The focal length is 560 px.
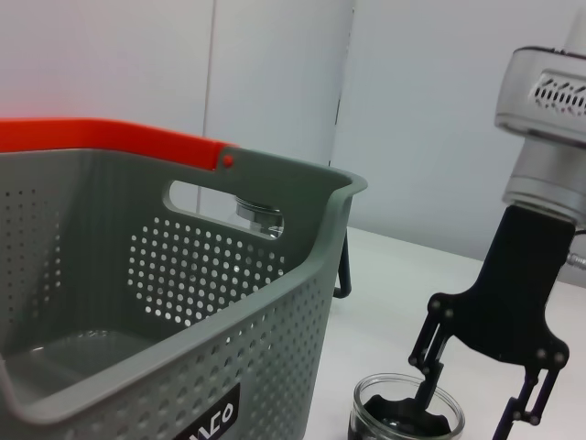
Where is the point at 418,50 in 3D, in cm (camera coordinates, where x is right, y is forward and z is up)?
(20.7, 88.2, 27.2)

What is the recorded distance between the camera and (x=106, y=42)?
0.478 metres

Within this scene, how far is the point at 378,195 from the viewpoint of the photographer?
96.2 cm

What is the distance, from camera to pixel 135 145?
0.462 meters

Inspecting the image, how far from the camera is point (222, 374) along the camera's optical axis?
0.798ft

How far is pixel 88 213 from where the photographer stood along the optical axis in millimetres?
469

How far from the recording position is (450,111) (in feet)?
2.899

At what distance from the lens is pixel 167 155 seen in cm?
45.4

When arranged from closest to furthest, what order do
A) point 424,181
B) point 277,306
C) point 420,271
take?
point 277,306
point 420,271
point 424,181

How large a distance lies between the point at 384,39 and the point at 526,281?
0.641 m

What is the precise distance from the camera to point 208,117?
633 mm

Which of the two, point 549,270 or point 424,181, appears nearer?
point 549,270

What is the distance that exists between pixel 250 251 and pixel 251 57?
33.4 cm

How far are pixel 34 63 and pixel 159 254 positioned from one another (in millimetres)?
175

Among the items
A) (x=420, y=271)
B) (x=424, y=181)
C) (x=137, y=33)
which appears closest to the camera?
(x=137, y=33)

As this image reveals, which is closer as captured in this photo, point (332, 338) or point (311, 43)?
point (332, 338)

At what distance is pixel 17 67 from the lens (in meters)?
0.411

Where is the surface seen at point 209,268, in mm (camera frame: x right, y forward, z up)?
(-63, 455, -36)

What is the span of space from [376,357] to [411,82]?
51.8 cm

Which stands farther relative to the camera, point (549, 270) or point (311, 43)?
point (311, 43)

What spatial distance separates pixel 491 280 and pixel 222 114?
15.62 inches

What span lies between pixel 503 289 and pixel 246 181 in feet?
0.645

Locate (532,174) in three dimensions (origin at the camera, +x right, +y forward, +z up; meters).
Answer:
(0.151, 0.346, 0.030)
